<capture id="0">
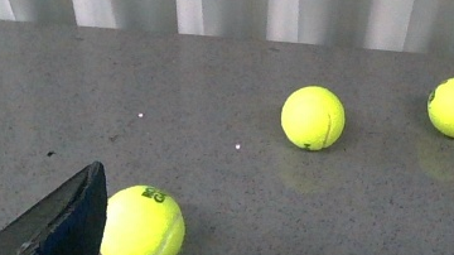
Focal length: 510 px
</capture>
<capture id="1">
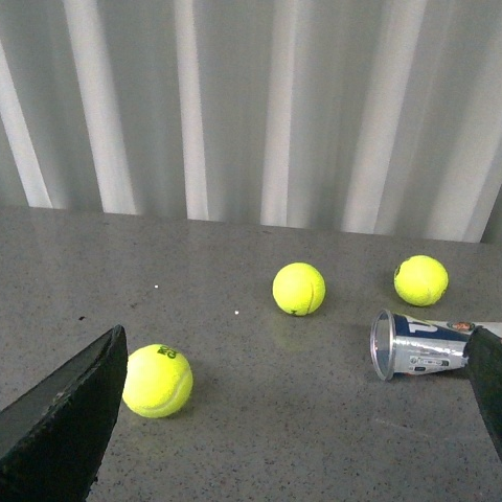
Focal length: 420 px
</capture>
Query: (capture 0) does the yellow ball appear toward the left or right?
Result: left
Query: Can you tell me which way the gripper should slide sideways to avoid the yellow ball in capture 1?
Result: right
